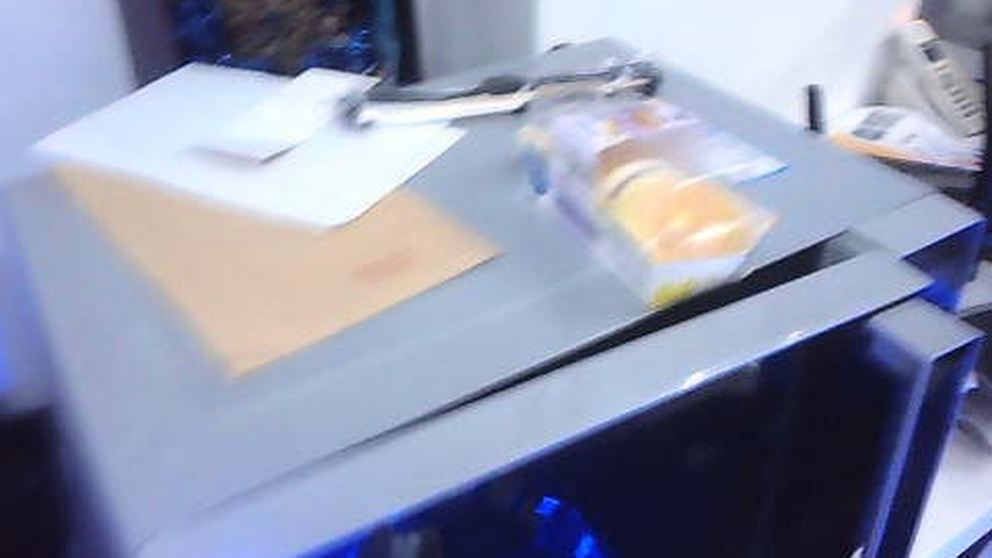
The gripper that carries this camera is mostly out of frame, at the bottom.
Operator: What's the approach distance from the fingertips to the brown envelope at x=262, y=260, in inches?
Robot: Still 12.2 inches.
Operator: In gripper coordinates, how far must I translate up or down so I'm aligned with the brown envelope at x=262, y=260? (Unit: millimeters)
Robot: Move the gripper 180 millimeters down.
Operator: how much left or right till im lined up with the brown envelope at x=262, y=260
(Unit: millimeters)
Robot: Estimate: 107 millimeters to the left.
